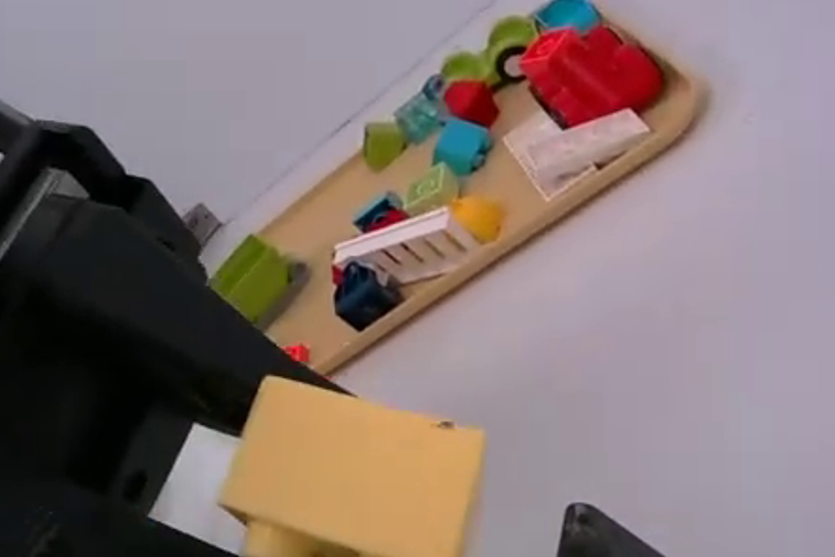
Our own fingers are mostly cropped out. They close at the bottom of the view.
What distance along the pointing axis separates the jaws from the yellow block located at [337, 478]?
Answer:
0.005 metres.
